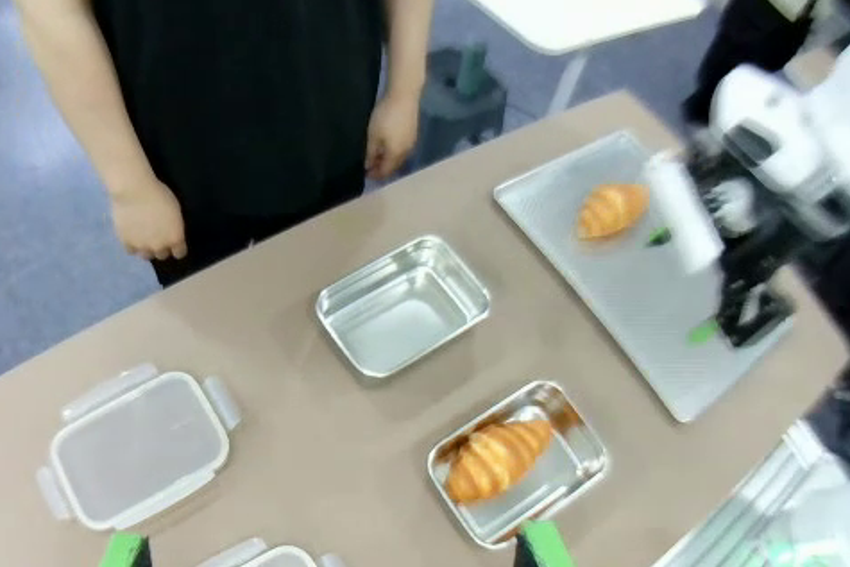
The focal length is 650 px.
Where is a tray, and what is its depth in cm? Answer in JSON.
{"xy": [575, 462], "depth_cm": 70.8}
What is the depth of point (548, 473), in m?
0.706
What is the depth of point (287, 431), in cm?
71.4
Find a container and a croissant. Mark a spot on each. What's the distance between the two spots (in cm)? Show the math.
Container: at (412, 301), depth ≈ 79.4 cm
Croissant: at (496, 458), depth ≈ 66.3 cm
Difference in the image plane ≈ 19.2 cm
Depth difference = 79.4 − 66.3 = 13.1 cm
Distance = √(difference in the image plane² + depth difference²) = √(19.2² + 13.1²) = 23.2 cm
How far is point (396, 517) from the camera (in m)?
0.680
